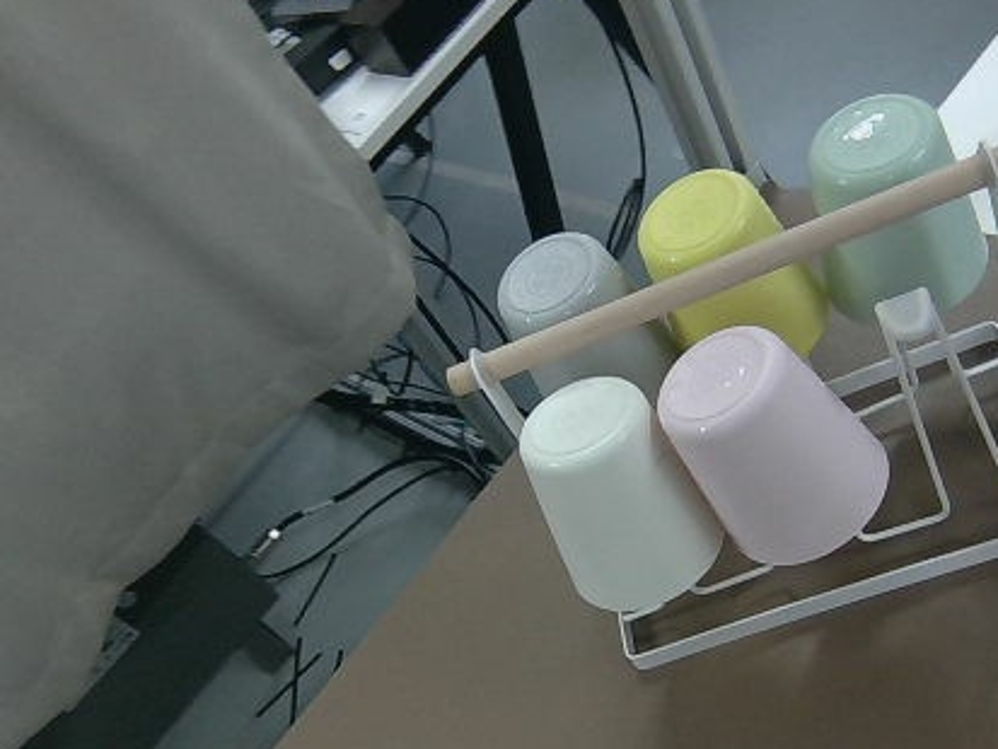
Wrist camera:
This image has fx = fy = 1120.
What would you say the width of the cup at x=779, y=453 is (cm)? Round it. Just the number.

6

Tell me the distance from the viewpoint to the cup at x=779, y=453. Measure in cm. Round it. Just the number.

44

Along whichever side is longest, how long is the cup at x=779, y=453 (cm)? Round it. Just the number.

10

